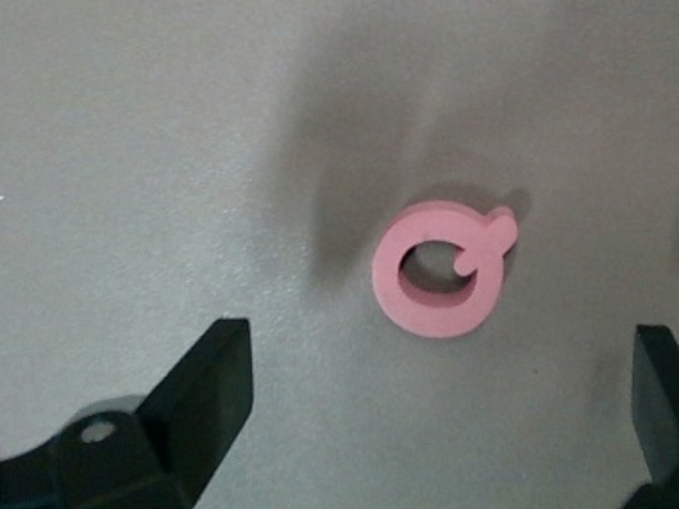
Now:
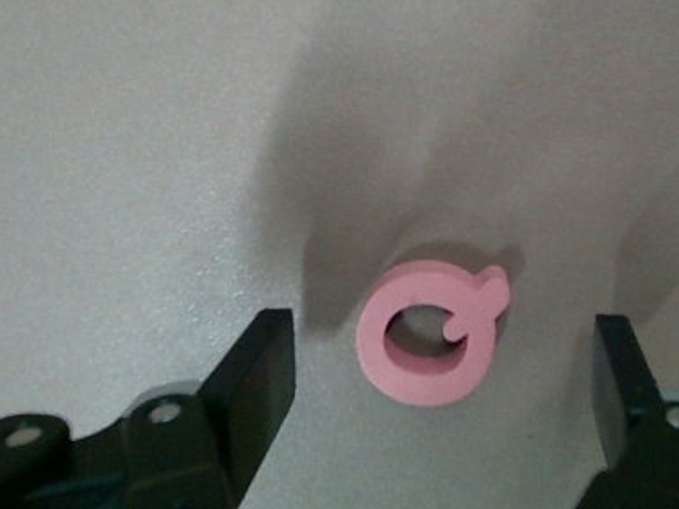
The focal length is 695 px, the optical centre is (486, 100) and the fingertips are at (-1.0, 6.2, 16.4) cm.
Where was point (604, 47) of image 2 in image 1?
[624, 24]
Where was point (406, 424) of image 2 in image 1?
[418, 355]
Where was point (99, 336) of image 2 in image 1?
[131, 270]
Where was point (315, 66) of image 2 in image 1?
[335, 16]
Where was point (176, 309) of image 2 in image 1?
[203, 246]
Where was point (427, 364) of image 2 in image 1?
[439, 298]
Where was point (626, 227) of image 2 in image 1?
[638, 191]
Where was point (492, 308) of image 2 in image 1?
[500, 244]
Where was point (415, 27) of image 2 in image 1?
out of view
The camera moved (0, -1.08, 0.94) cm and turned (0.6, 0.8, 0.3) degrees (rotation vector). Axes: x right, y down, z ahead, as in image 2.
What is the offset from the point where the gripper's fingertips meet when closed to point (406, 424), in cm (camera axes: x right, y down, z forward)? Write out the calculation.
In image 1: (418, 355)
Lens distortion: small
Corrected for the turn = (418, 355) rotated by (-0.6, -0.8, -0.3) degrees = (409, 364)
Disparity in y = 364 - 424 = -60 px
Pixels from centre = 364 - 100 = 264 px
Depth = (focal length * move down - pixels from centre * move ahead) / disparity = (695 * (-1.08) - 264 * 0.94) / (-60) = (-750.6 - 248.16) / (-60) = -998.76 / (-60) = 16.6 cm
Right of the camera = (x - centre x) * depth / focal length = (406 - 486) * 16.6 / 695 = -1.9 cm
Down from the camera = (y - centre y) * depth / focal length = (424 - 100) * 16.6 / 695 = 7.7 cm
From the fingertips = (right, down, depth) - fingertips = (-1.9, 7.7, 16.6) - (-1.0, 6.2, 16.4) = (-0.9, 1.5, 0.2) cm
Would closing now pinch that exact spot? maybe
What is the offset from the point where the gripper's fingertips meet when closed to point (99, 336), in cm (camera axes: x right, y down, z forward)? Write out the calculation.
In image 1: (131, 270)
Lens distortion: small
Corrected for the turn = (131, 270) rotated by (-0.6, -0.8, -0.3) degrees = (119, 281)
Disparity in y = 281 - 336 = -55 px
Pixels from centre = 281 - 100 = 181 px
Depth = (focal length * move down - pixels from centre * move ahead) / disparity = (695 * (-1.08) - 181 * 0.94) / (-55) = (-750.6 - 170.14) / (-55) = -920.74 / (-55) = 16.7 cm
Right of the camera = (x - centre x) * depth / focal length = (99 - 486) * 16.7 / 695 = -9.3 cm
Down from the camera = (y - centre y) * depth / focal length = (336 - 100) * 16.7 / 695 = 5.7 cm
From the fingertips = (right, down, depth) - fingertips = (-9.3, 5.7, 16.7) - (-1.0, 6.2, 16.4) = (-8.3, -0.5, 0.3) cm
Would closing now pinch that exact spot? no
